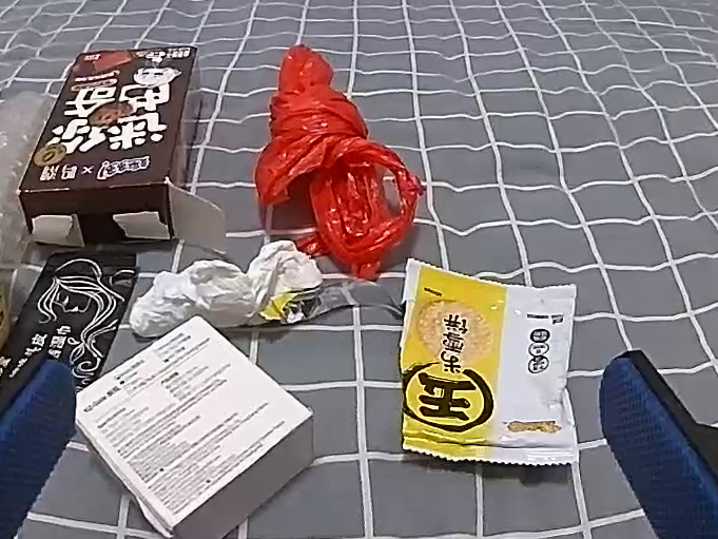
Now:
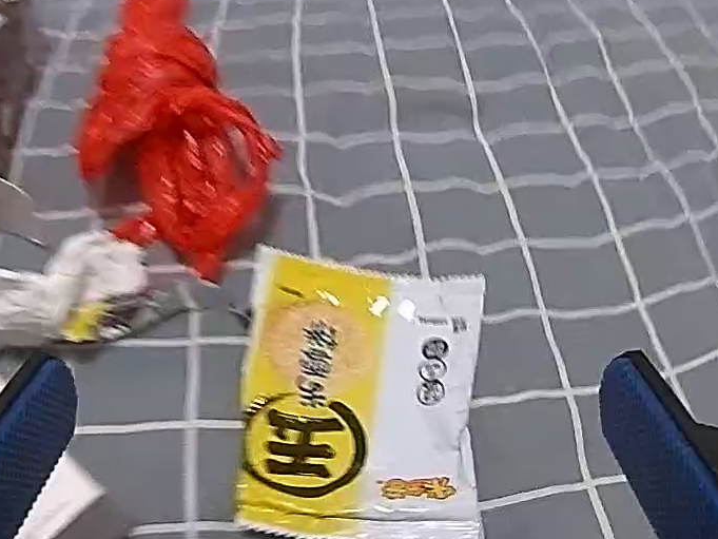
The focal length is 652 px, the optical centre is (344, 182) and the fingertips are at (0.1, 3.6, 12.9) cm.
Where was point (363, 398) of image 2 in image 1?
[489, 367]
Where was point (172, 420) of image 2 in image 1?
[347, 380]
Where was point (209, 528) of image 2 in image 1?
[376, 457]
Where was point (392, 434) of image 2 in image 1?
[511, 391]
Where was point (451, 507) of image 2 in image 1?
[558, 439]
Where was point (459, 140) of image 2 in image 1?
[549, 189]
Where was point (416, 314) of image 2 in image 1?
[525, 312]
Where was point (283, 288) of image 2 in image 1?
[427, 289]
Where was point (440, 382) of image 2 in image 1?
[545, 357]
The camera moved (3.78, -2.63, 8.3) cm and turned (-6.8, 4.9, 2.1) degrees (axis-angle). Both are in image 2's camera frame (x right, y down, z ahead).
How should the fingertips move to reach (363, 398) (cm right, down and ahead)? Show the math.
Match in image 1: (489, 367)
Lens distortion: small
With the camera's turn undone = (489, 367) rotated by (6.8, -4.9, -2.1) degrees = (433, 279)
Parallax in y = 279 − 398 = -119 px
Pixels from centre = 279 − 182 = 97 px
Depth = (focal length × move down − pixels from centre × move ahead) ÷ parallax = (652 × (-2.63) − 97 × 8.3) ÷ (-119) = (-1714.76 − 805.1) ÷ (-119) = -2519.86 ÷ (-119) = 21.2 cm
Right of the camera ≈ 0.7 cm
Down from the camera ≈ 7.3 cm
Offset = (right, down, depth) − fingertips = (0.7, 7.3, 21.2) − (0.1, 3.6, 12.9) = (0.6, 3.7, 8.3) cm
Between the fingers? no
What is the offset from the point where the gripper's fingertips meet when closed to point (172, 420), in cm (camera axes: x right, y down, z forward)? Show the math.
Match in image 1: (347, 380)
Lens distortion: too large to triangulate
Depth by eye ≈ 21.0 cm
Right of the camera ≈ -6.0 cm
Down from the camera ≈ 8.3 cm
Offset = (right, down, depth) − fingertips = (-6.0, 8.3, 21.0) − (0.1, 3.6, 12.9) = (-6.1, 4.7, 8.1) cm
Between the fingers? no
